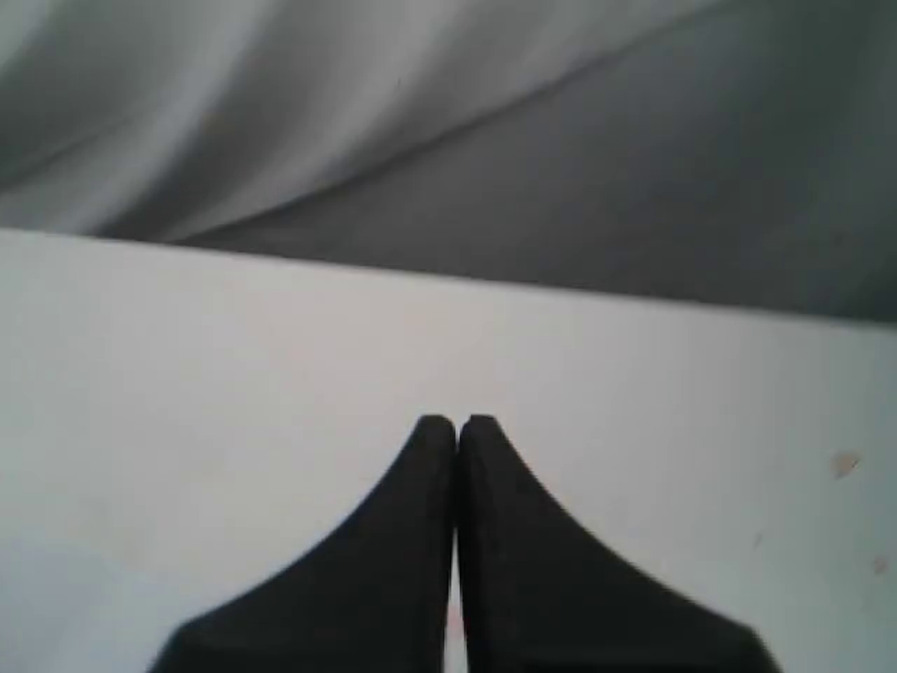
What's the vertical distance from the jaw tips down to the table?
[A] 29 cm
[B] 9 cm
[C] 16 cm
[A] 29 cm
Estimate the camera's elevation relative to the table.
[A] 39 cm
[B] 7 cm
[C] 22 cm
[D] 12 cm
[A] 39 cm
